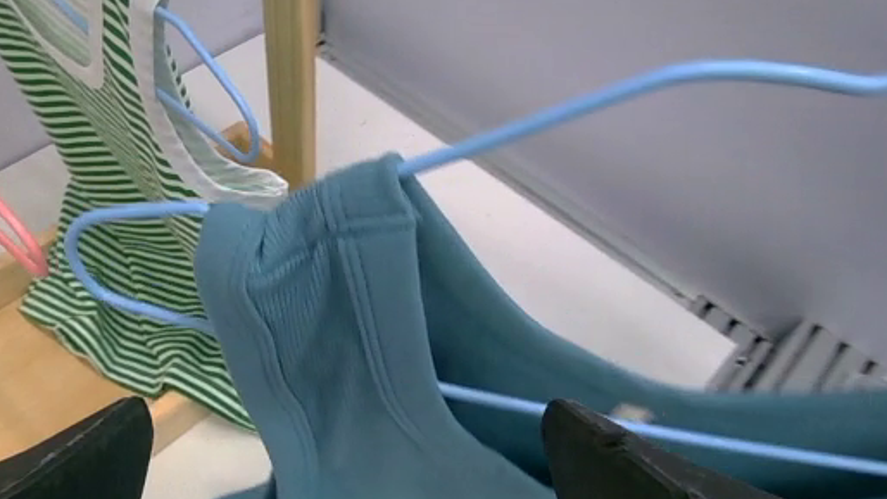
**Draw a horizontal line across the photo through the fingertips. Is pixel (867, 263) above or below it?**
Above.

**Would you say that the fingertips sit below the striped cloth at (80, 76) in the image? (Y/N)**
Y.

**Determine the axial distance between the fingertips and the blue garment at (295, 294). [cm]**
Approx. 4.4 cm.

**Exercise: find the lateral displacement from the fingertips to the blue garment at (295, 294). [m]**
Left: 0.016 m.

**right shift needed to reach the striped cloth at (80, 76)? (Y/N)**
N.

